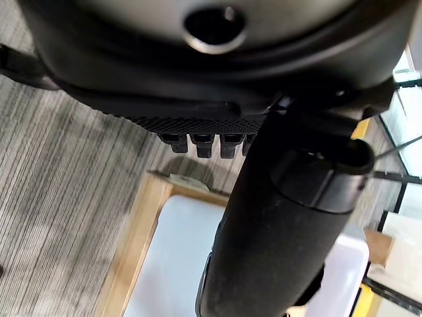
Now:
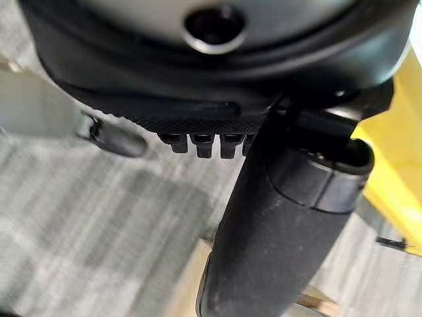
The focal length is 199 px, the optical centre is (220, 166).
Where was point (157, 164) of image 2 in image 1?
hidden
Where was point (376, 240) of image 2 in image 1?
hidden
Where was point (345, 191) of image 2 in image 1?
on the gripper
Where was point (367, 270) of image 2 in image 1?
hidden
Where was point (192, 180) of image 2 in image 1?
hidden
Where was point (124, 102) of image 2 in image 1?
on the gripper
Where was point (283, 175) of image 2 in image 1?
on the gripper
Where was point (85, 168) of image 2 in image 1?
out of view
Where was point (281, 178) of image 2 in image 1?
on the gripper
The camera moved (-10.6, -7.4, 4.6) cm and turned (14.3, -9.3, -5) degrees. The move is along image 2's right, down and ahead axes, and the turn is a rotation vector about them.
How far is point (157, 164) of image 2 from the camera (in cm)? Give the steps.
Match in image 1: hidden, so can't triangulate
Depth: about 52.9 cm
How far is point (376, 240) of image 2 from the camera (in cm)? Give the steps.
Match in image 1: hidden, so can't triangulate
Depth: about 99.5 cm
